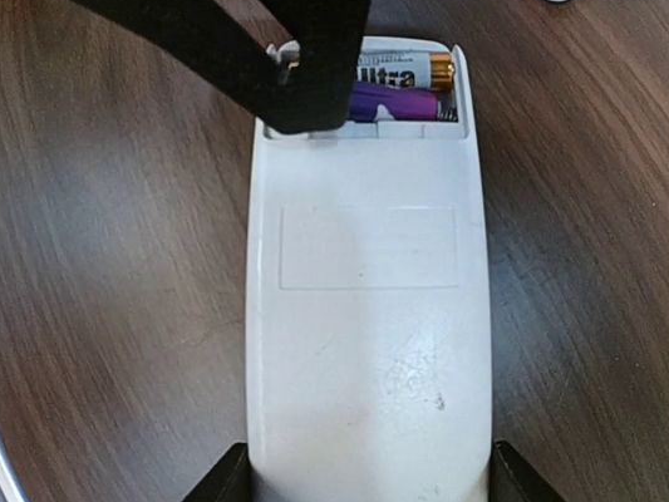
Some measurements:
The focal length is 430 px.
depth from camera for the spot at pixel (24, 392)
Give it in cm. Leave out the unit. 11
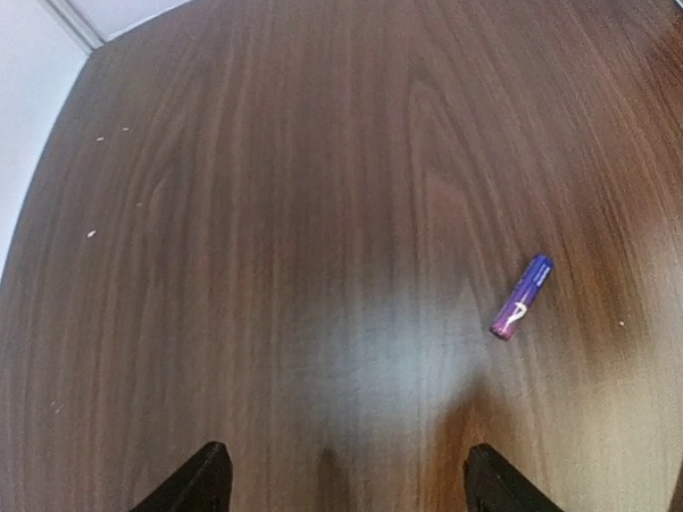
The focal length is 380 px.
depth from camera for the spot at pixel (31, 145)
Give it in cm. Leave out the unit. 36
